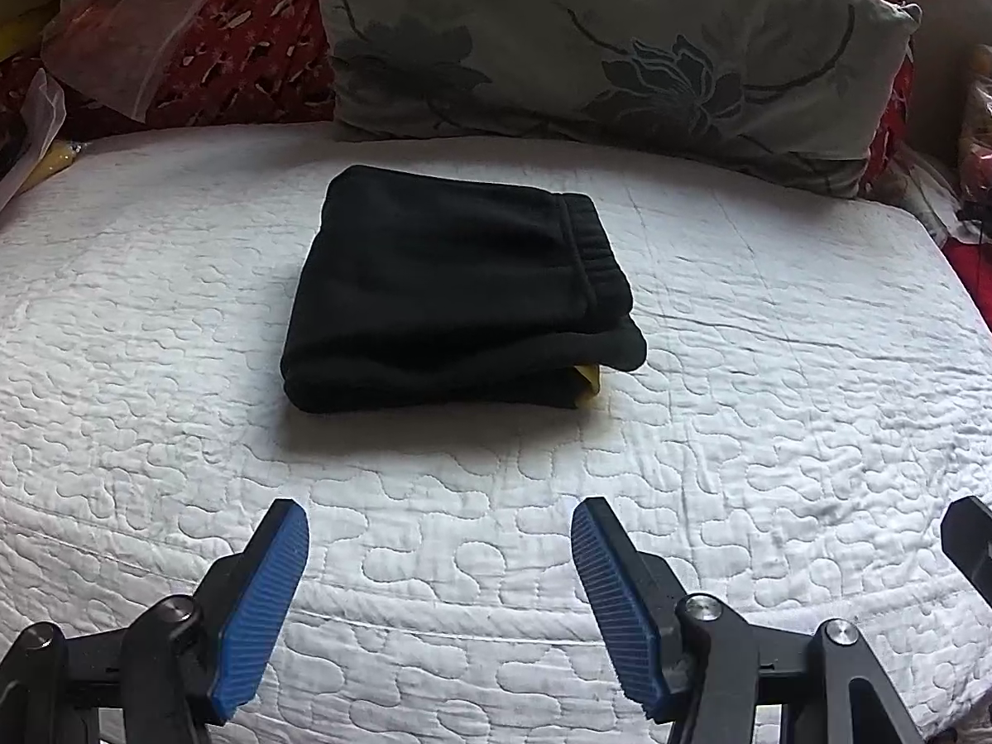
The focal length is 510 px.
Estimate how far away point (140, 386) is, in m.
0.27
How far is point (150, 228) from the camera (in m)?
0.39
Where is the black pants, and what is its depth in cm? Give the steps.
Position in the image: (456, 295)
Opposite edges: (296, 290), (629, 283)
Size in pixels = √((629 − 296)² + (290 − 283)²) = 333 px
Real size ≈ 17.1 cm
Distance = focal length × real size / size in pixels = 510 × 17.1 / 333 = 26.2 cm
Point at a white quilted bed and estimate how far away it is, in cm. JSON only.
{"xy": [754, 411], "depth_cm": 25.8}
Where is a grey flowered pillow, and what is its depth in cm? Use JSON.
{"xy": [588, 39], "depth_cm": 38.5}
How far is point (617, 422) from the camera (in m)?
0.26
